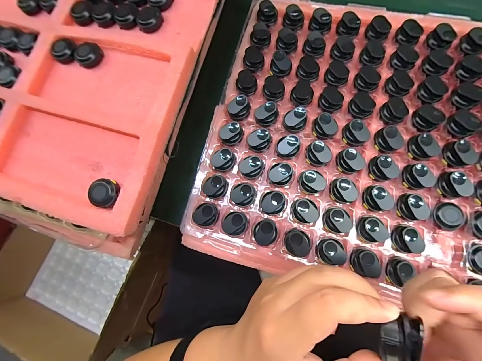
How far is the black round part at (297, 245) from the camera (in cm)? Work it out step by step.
Edge pixels: (297, 229), (297, 257)
True size ≈ 3.1 cm
Apparent size = 257 - 229 = 28 px
Focal length ≈ 220 px
Depth = focal length · true size / apparent size = 220 · 3.1 / 28 = 24.4 cm
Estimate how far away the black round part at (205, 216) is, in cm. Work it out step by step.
Edge pixels: (192, 214), (218, 214)
True size ≈ 3.2 cm
Apparent size = 218 - 192 = 26 px
Depth = focal length · true size / apparent size = 220 · 3.2 / 26 = 27.1 cm
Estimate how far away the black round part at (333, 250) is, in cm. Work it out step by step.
Edge pixels: (317, 253), (346, 253)
True size ≈ 3.3 cm
Apparent size = 346 - 317 = 29 px
Depth = focal length · true size / apparent size = 220 · 3.3 / 29 = 25.0 cm
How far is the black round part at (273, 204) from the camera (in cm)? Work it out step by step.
Edge pixels: (260, 203), (285, 202)
True size ≈ 2.9 cm
Apparent size = √((285 - 260)² + (203 - 202)²) = 25 px
Depth = focal length · true size / apparent size = 220 · 2.9 / 25 = 25.5 cm
